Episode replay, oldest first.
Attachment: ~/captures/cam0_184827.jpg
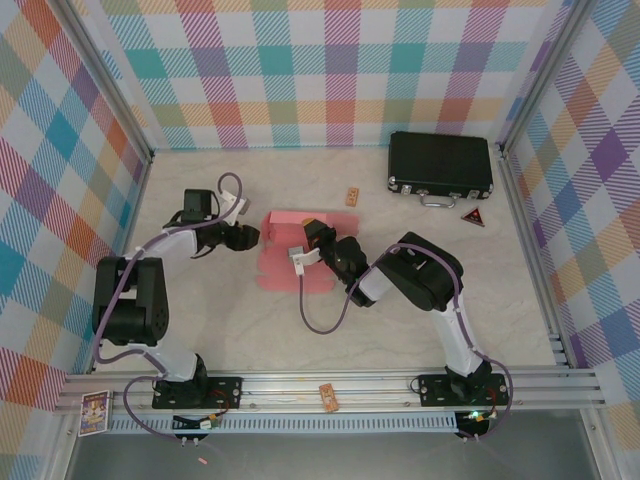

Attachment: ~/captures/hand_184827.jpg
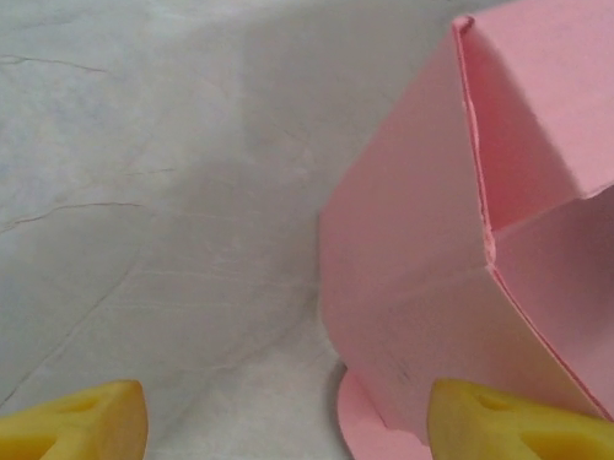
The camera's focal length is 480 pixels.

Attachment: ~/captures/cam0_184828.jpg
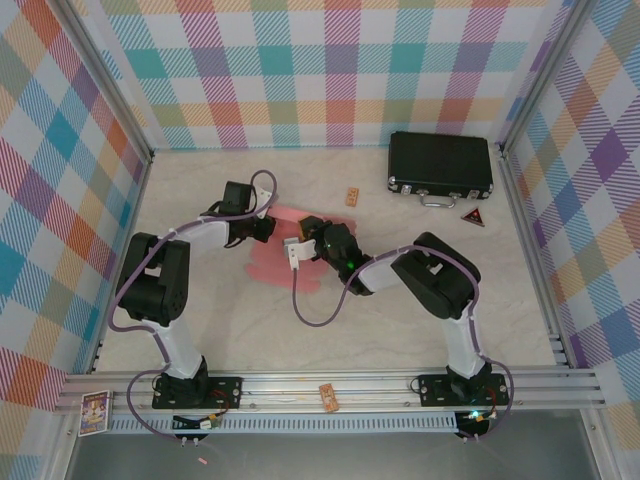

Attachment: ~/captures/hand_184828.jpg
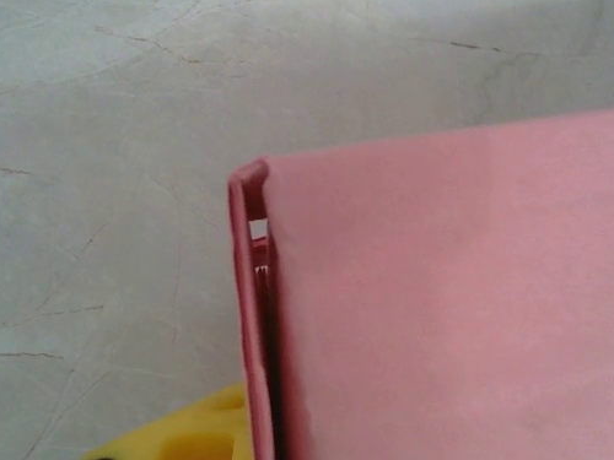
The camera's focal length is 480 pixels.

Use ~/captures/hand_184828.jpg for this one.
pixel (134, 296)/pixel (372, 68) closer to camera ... pixel (134, 296)
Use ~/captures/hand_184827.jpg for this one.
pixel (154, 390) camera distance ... 15.1 cm
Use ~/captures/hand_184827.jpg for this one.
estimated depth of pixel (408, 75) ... 20.8 cm
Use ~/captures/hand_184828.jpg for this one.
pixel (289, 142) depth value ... 15.1 cm
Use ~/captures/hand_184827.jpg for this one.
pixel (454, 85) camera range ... 9.1 cm
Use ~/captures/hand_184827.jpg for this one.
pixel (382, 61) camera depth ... 20.7 cm
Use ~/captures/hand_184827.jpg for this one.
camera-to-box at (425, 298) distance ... 9.8 cm
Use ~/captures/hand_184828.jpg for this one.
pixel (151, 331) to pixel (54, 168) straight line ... 5.7 cm
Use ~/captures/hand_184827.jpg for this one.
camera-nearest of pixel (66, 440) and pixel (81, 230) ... pixel (66, 440)
